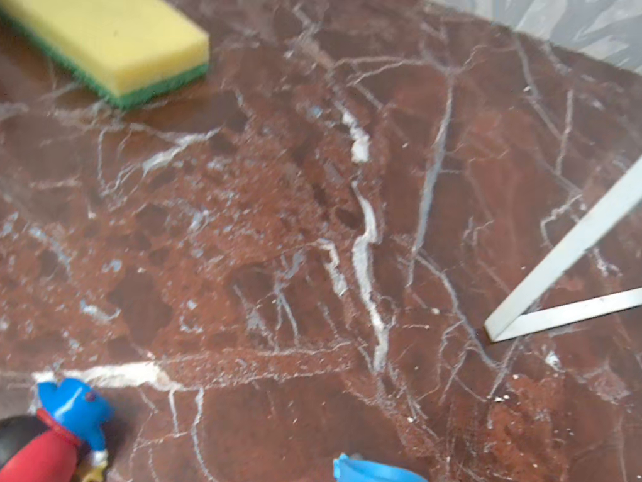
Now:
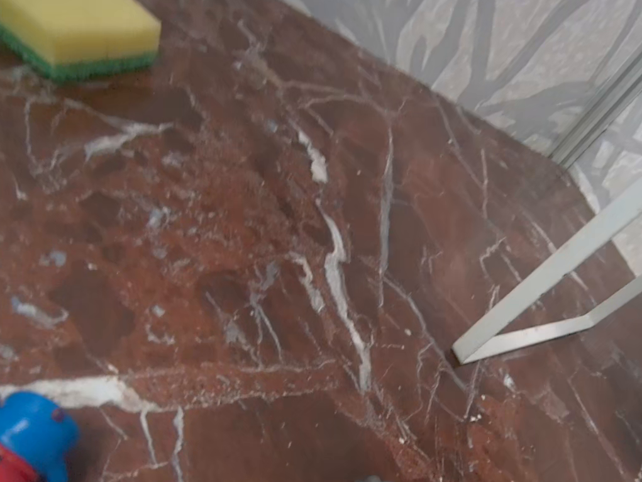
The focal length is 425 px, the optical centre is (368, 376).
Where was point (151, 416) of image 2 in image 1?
[177, 395]
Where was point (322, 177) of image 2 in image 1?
[363, 156]
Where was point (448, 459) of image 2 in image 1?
[459, 439]
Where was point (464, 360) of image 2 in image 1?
[497, 337]
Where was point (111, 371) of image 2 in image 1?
[149, 357]
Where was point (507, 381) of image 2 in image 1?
[551, 358]
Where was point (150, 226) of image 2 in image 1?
[191, 229]
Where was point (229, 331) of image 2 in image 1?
[250, 319]
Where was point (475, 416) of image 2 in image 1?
[502, 397]
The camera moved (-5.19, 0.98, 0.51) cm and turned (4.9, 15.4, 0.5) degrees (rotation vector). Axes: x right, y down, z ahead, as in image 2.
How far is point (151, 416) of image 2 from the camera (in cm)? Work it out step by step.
In image 1: (177, 395)
Lens distortion: small
Without the rotation = (177, 395) rotated by (-4.9, -15.4, -0.5) degrees = (14, 441)
Shift in x = 14 - 151 = -137 px
Pixels from centre = 14 - 368 = -354 px
Depth = (focal length * move right - pixels from centre * move ahead) / shift = (425 * (-5.19) - (-354) * 0.51) / (-137) = (-2205.75 - (-180.54)) / (-137) = -2025.21 / (-137) = 14.8 cm
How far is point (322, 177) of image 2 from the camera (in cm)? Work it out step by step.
In image 1: (363, 156)
Lens distortion: small, but non-square pixels can throw off triangulation
Estimated depth: about 28.1 cm
